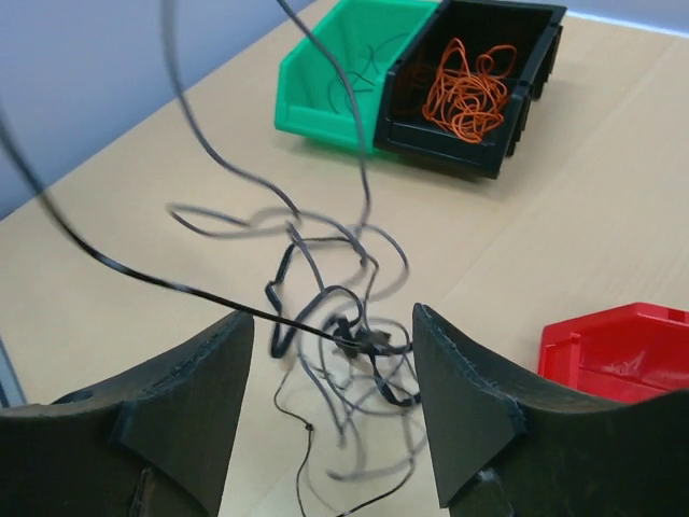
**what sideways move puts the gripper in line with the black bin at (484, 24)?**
Estimate: 146 mm right.

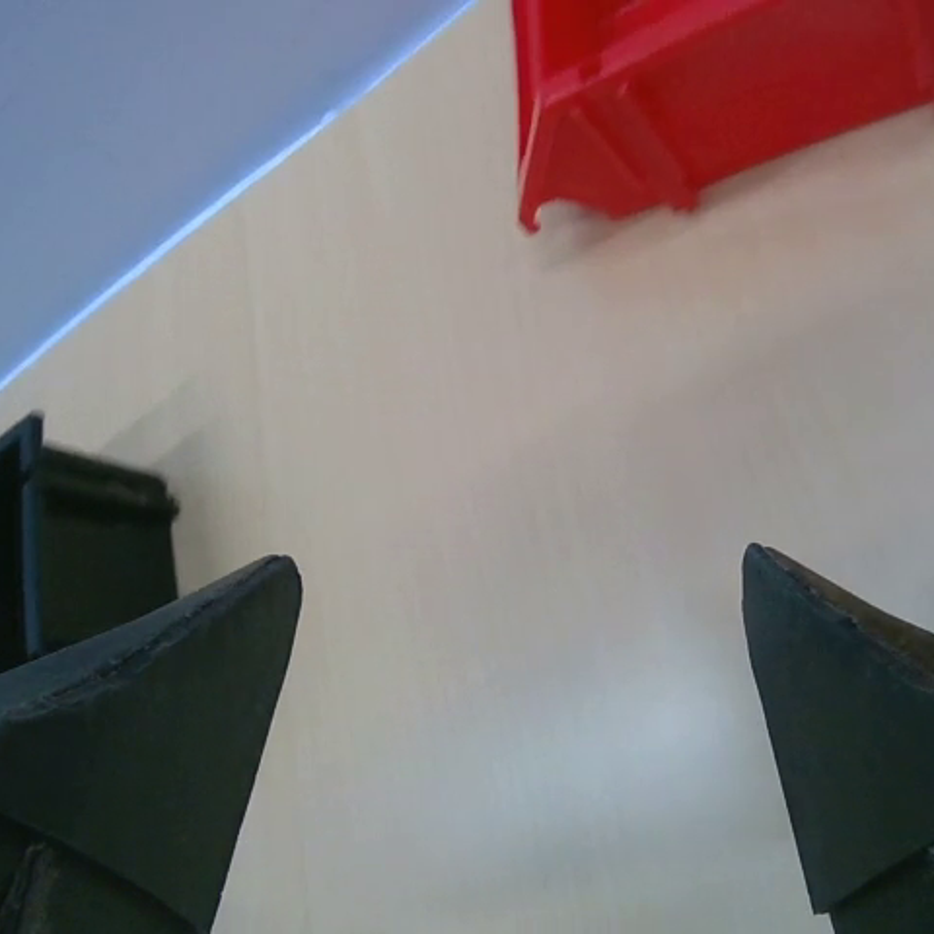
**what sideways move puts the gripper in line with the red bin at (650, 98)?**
Estimate: 38 mm right.

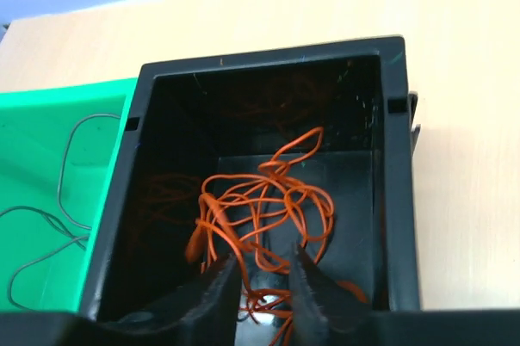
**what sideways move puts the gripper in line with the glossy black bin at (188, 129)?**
Estimate: 42 mm left.

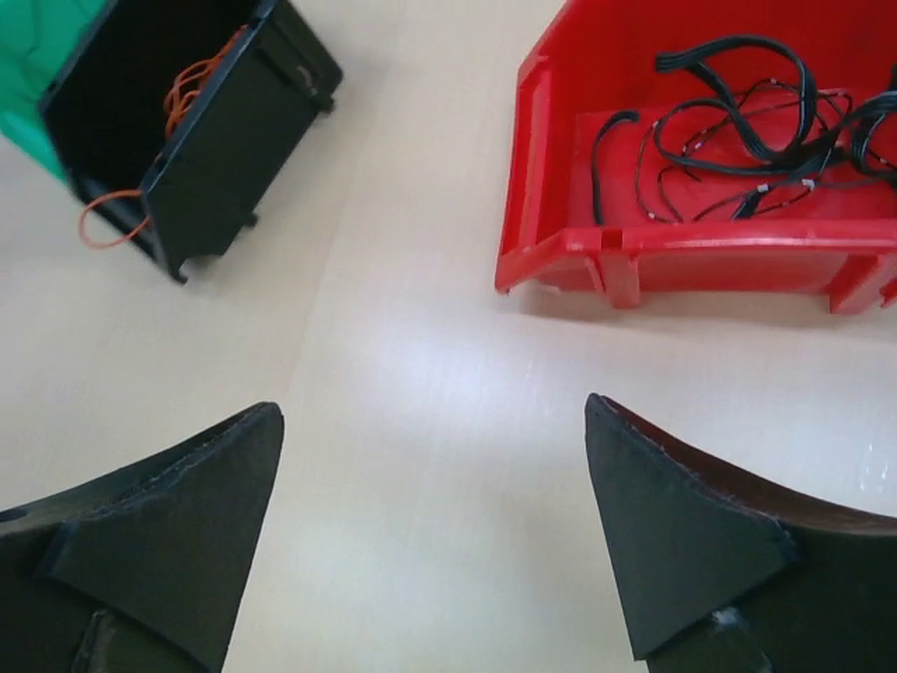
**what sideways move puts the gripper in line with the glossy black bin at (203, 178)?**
Estimate: 131 mm left.

